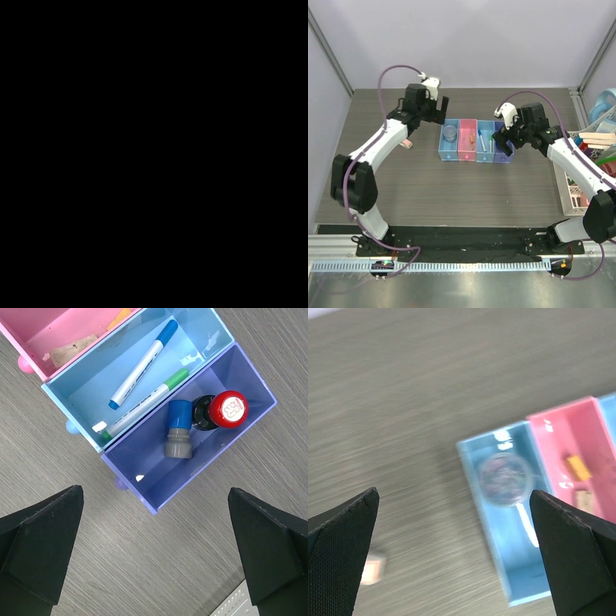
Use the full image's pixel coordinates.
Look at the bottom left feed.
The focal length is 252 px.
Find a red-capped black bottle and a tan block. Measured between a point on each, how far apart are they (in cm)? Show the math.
Red-capped black bottle: pixel (222, 410), depth ≈ 23.3 cm
Tan block: pixel (70, 350), depth ≈ 26.5 cm
Offset across the image ≈ 16.9 cm
Depth offset = 26.5 − 23.3 = 3.2 cm
Total distance = √(offset across the image² + depth offset²) = √(16.9² + 3.2²) = 17.2 cm
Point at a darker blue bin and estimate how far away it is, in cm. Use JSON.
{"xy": [145, 472], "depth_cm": 30.1}
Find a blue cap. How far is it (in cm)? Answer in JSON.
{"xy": [143, 364], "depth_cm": 28.0}
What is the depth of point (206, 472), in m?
0.318
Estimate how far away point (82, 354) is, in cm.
21.5
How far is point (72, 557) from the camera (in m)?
0.298
